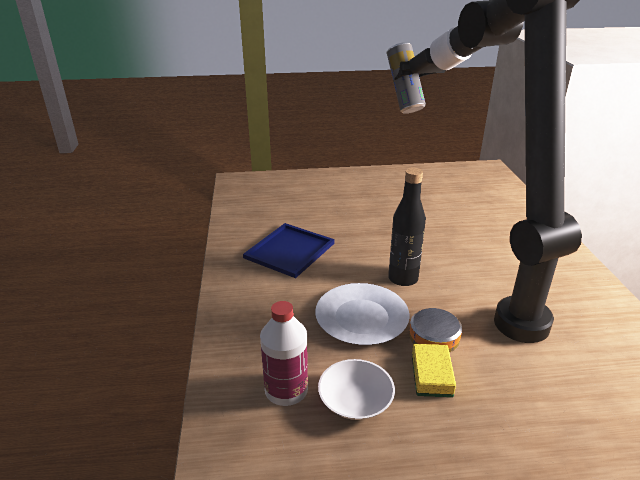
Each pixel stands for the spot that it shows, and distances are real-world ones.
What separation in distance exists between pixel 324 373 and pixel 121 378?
126.3cm

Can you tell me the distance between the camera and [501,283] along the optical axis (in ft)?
3.38

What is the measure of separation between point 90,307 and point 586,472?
1.94 m

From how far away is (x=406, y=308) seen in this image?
94.3 centimetres

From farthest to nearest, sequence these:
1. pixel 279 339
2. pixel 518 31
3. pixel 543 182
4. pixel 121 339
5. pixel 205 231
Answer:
pixel 205 231 → pixel 121 339 → pixel 518 31 → pixel 543 182 → pixel 279 339

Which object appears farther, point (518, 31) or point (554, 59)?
point (518, 31)

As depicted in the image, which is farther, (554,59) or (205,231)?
(205,231)

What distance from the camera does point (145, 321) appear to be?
206.2cm

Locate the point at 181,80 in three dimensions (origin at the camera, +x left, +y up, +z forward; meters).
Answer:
(1.304, 1.502, 4.937)

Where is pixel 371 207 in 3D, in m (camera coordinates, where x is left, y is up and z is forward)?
(-0.127, 0.080, 1.290)

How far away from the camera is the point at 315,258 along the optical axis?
1.09 m

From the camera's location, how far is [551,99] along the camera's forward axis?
74.0 centimetres

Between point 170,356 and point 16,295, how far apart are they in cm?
81.4

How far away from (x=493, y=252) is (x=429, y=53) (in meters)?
0.43

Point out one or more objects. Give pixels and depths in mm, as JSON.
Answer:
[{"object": "sponge", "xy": [433, 370], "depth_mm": 798}, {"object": "bowl", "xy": [356, 389], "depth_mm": 798}]

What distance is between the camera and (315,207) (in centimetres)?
129.1

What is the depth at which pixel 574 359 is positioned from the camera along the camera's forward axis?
85.6cm

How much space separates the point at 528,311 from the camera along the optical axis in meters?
0.87
